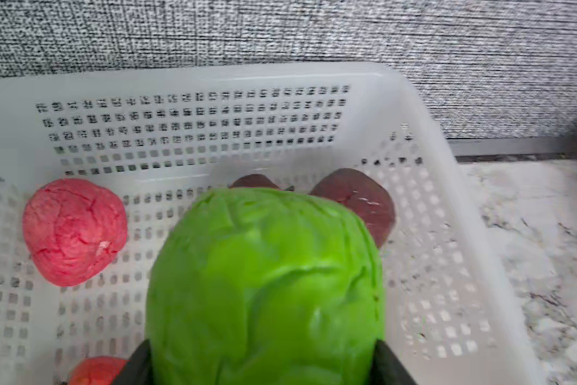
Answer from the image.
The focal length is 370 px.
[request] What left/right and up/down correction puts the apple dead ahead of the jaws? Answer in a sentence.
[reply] The lateral and vertical move bringing the gripper in line with the apple is 0.2cm to the right and 2.4cm up.
